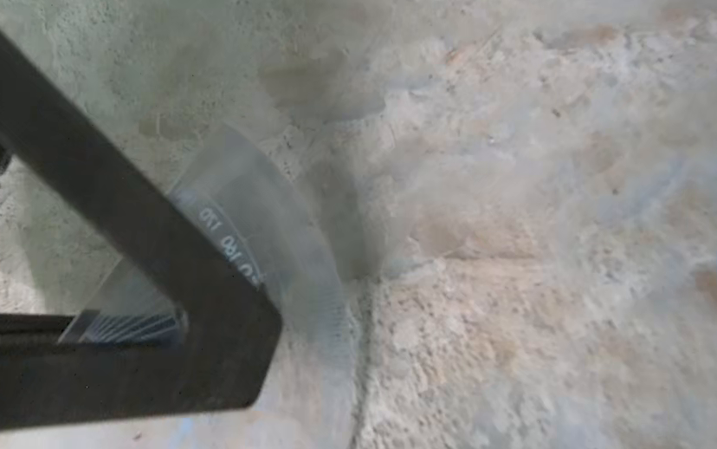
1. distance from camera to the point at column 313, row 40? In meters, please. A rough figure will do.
0.14 meters.
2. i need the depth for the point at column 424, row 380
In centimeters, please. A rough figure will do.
10 centimeters.
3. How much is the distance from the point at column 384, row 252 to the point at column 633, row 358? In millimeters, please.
42 millimeters.
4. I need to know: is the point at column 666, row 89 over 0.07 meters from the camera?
Yep.
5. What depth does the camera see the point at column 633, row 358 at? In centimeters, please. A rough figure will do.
9 centimeters.
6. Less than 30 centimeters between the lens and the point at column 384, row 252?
Yep.
